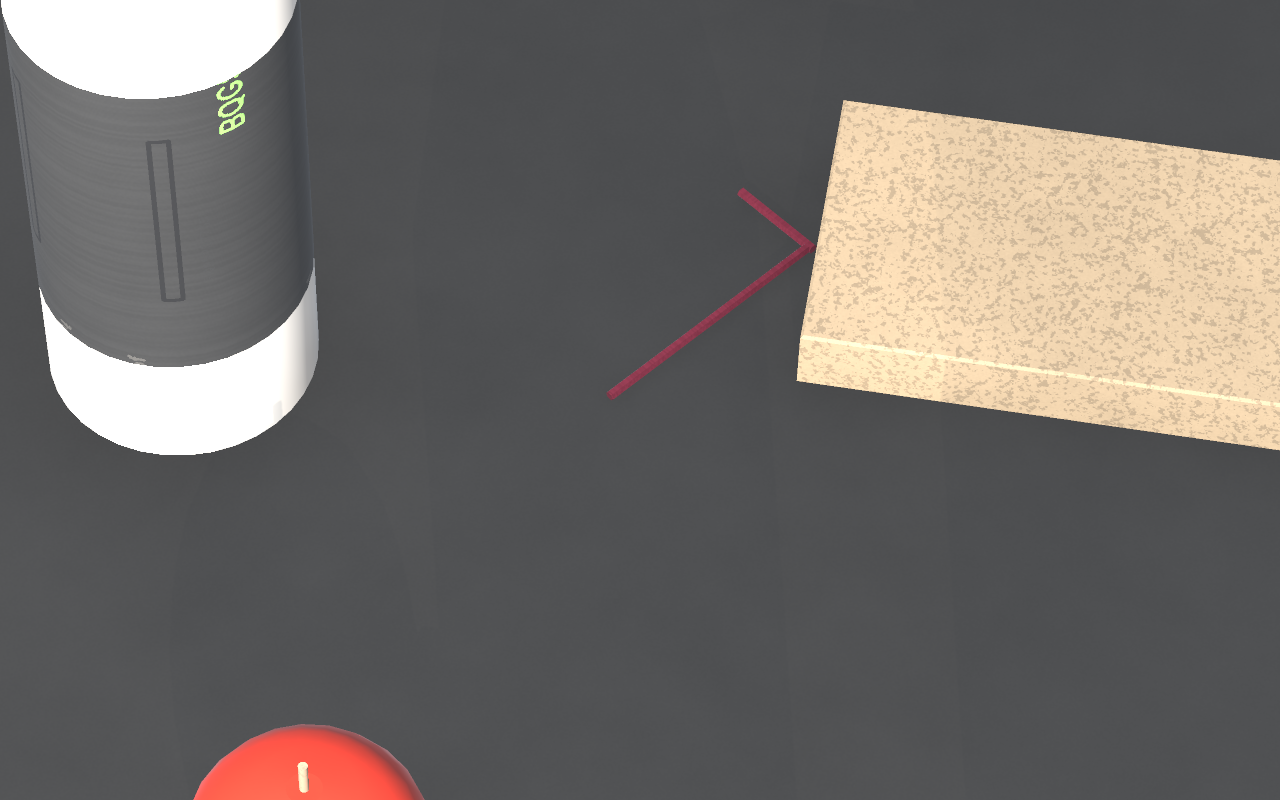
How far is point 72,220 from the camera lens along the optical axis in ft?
3.853

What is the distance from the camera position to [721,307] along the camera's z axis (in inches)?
50.31

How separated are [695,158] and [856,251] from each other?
0.071m

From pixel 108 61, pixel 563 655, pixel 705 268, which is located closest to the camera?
pixel 108 61

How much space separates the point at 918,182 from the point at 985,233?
26 mm

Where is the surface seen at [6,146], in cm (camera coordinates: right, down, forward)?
(-18.5, -7.4, 131.2)

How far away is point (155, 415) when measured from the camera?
1.231 m

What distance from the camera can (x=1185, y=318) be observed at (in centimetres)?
125.6

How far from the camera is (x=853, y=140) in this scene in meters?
1.293

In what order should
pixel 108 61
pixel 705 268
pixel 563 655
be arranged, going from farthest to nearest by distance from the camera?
1. pixel 705 268
2. pixel 563 655
3. pixel 108 61

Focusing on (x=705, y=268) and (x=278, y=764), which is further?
(x=705, y=268)

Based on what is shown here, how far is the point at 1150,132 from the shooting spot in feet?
4.346

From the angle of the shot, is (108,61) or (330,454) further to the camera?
(330,454)

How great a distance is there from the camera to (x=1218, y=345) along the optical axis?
1.250m

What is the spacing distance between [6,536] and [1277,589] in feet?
1.139

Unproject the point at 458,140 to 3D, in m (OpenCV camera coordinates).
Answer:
(-0.053, -0.076, 1.317)

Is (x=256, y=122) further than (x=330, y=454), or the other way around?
(x=330, y=454)

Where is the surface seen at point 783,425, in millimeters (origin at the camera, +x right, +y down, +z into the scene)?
(40, 7, 1256)

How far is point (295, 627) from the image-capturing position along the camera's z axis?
3.974ft

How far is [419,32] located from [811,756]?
27.8 cm

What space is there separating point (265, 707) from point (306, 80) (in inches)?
8.72

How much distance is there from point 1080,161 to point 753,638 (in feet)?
0.594

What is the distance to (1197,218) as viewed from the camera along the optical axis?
1278 mm
